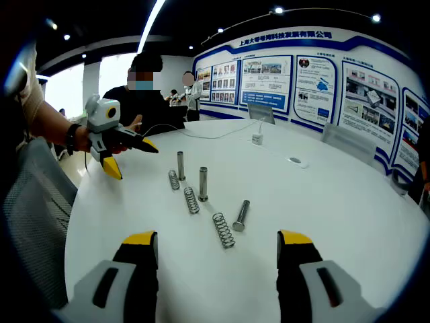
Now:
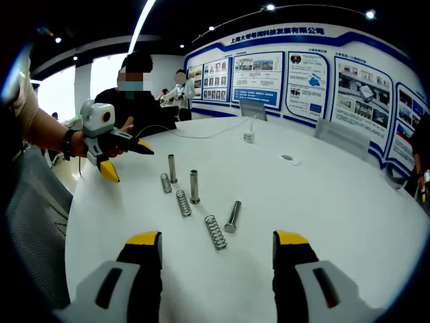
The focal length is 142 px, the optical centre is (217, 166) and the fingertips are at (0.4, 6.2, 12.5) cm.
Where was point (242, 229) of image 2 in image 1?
[250, 228]
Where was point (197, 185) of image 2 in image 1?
[206, 182]
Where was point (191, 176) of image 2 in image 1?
[201, 173]
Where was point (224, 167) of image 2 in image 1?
[232, 167]
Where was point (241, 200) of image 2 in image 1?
[250, 199]
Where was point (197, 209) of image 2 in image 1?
[205, 207]
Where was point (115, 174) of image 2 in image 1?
[118, 171]
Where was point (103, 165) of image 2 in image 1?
[106, 161]
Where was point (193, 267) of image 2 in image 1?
[199, 265]
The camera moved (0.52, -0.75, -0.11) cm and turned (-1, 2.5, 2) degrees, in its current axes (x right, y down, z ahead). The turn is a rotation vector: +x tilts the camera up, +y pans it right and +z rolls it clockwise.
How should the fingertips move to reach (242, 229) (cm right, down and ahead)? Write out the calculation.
Same point in image 1: (250, 228)
Lens distortion: small
With the camera's turn undone = (250, 228) rotated by (1, -2.5, -2) degrees = (245, 223)
Shift in y = 223 − 229 = -6 px, too small to triangulate
Depth by eye ≈ 18.7 cm
Right of the camera ≈ 3.5 cm
Down from the camera ≈ 9.0 cm
Offset = (right, down, depth) − fingertips = (3.5, 9.0, 18.7) − (0.4, 6.2, 12.5) = (3.1, 2.8, 6.2) cm
Would the fingertips close on that exact spot? no
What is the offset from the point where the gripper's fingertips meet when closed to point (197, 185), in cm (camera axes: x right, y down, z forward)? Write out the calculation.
Same point in image 1: (206, 182)
Lens distortion: small
With the camera's turn undone = (206, 182) rotated by (1, -2.5, -2) degrees = (200, 180)
Shift in y = 180 − 185 = -5 px, too small to triangulate
Depth by eye ≈ 21.9 cm
Right of the camera = (x − centre x) × depth ÷ focal length = (197 − 217) × 21.9 ÷ 142 = -3.1 cm
Down from the camera = (y − centre y) × depth ÷ focal length = (185 − 166) × 21.9 ÷ 142 = 2.9 cm
Offset = (right, down, depth) − fingertips = (-3.1, 2.9, 21.9) − (0.4, 6.2, 12.5) = (-3.5, -3.3, 9.4) cm
Would the fingertips close on that exact spot? no
